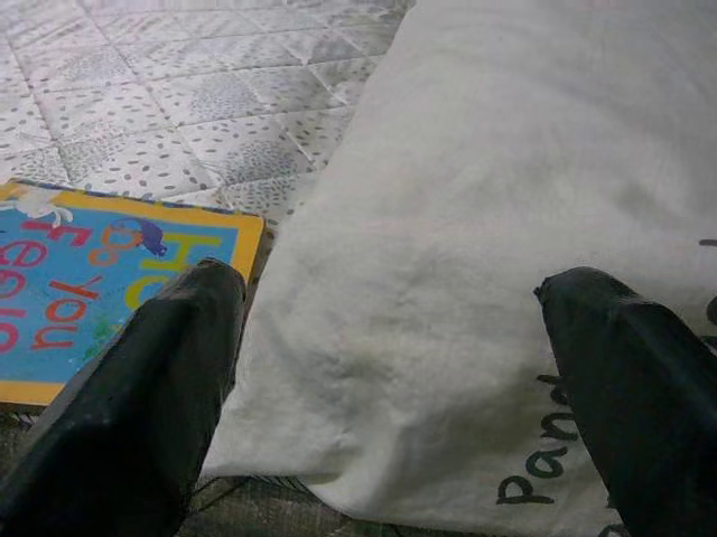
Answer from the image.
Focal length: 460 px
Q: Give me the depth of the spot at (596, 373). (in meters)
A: 0.081 m
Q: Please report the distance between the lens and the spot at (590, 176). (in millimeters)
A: 183 mm
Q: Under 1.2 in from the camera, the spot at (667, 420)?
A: no
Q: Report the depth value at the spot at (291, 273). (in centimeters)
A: 21.6 cm
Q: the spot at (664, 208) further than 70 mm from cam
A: yes
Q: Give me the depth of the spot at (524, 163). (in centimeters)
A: 19.3 cm
